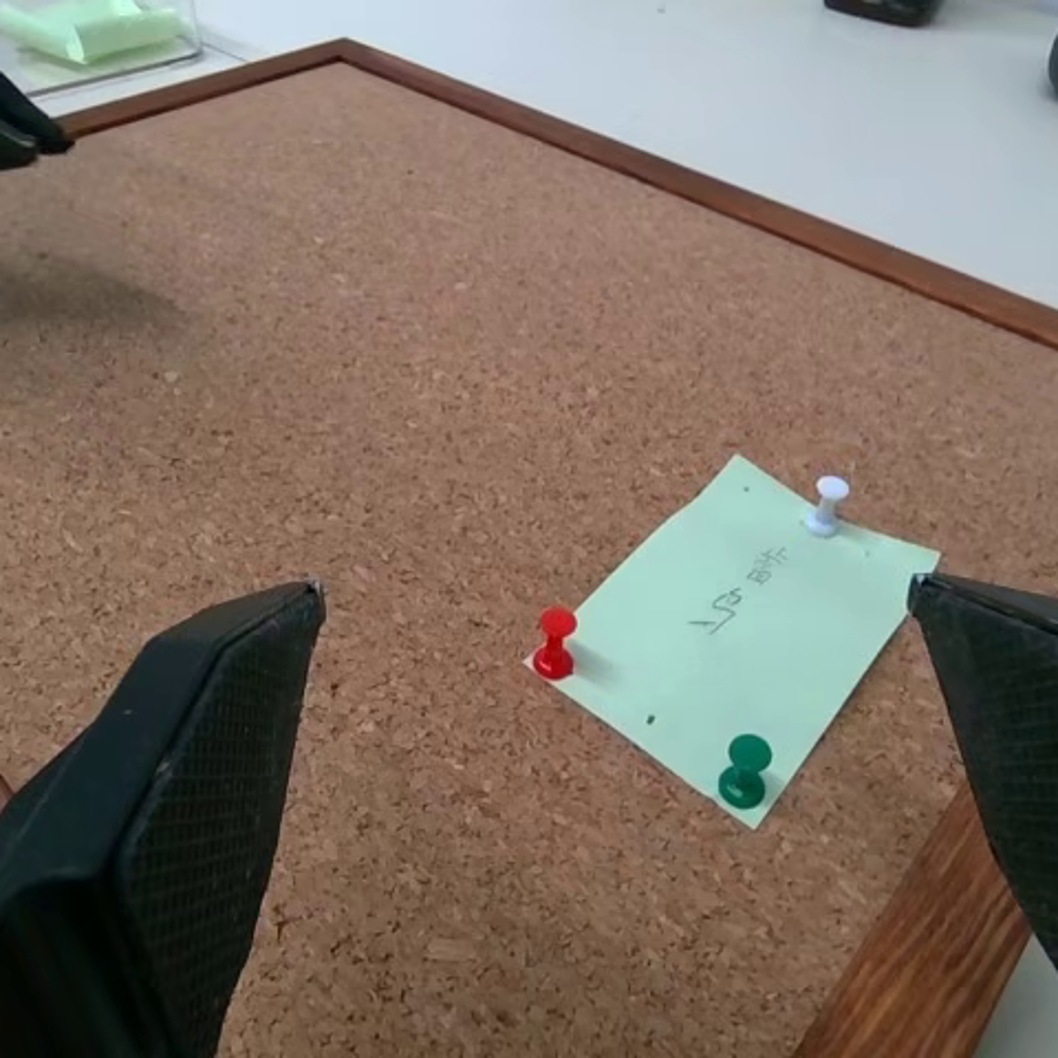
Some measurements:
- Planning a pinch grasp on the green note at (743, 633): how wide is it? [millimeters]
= 49
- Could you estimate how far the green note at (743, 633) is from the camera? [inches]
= 6.4
